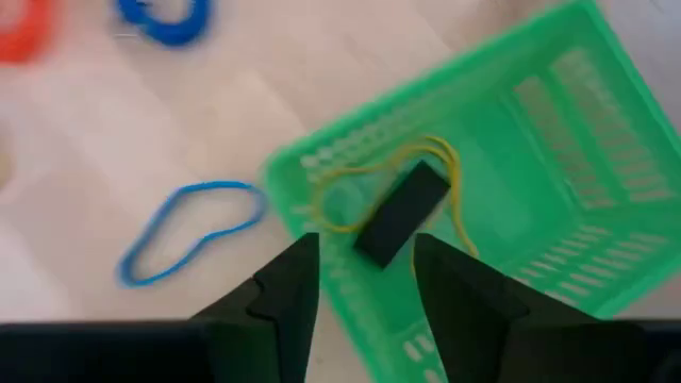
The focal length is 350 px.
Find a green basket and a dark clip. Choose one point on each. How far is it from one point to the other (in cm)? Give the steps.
Green basket: pixel (553, 138), depth ≈ 18.3 cm
Dark clip: pixel (401, 212), depth ≈ 17.4 cm
Gap across the image ≈ 9.2 cm
Depth gap = 18.3 - 17.4 = 0.9 cm
Straight-line distance = √(gap across the image² + depth gap²) = √(9.2² + 0.9²) = 9.2 cm
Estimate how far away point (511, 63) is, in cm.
16.7
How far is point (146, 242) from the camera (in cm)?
17.1
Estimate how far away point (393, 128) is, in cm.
16.5
